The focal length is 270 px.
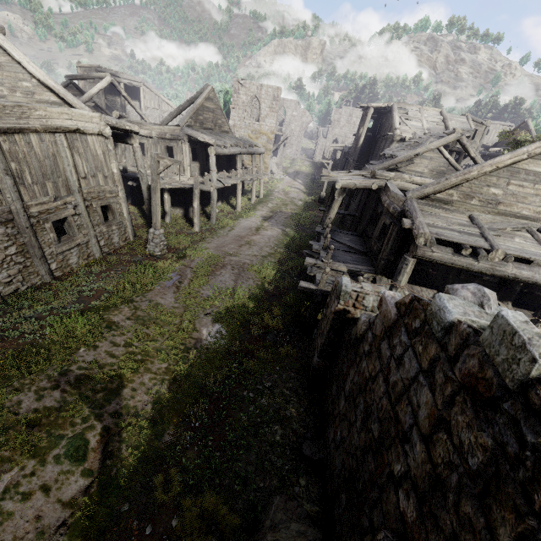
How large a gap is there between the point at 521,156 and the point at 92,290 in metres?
15.7

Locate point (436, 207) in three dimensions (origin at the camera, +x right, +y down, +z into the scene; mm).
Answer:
(6049, -2294, 9852)

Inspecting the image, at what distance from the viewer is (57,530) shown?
14.4ft

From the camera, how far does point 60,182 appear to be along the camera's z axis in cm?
1032

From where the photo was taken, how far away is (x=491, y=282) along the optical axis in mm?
10406

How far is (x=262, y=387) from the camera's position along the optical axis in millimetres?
7605

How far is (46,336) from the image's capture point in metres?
7.73

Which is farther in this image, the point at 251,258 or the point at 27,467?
the point at 251,258

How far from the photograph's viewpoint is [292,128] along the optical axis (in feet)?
185

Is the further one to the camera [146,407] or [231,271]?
[231,271]

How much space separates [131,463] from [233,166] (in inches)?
1005

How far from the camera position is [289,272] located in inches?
574

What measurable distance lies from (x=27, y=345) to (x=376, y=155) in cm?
3160

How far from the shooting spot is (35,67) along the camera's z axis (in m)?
11.2

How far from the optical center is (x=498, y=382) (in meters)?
2.06

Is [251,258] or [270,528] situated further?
[251,258]

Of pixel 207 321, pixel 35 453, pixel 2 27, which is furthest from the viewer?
pixel 2 27

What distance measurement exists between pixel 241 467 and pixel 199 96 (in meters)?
22.3

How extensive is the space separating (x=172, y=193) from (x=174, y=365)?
50.9ft

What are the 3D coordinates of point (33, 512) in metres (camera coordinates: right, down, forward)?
(-3.96, 4.05, 4.52)

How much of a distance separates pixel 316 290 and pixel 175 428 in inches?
226

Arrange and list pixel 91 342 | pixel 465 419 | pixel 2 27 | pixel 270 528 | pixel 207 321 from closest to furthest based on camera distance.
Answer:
pixel 465 419, pixel 270 528, pixel 91 342, pixel 207 321, pixel 2 27

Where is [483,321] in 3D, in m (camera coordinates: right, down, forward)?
(2.15, 0.52, 2.73)
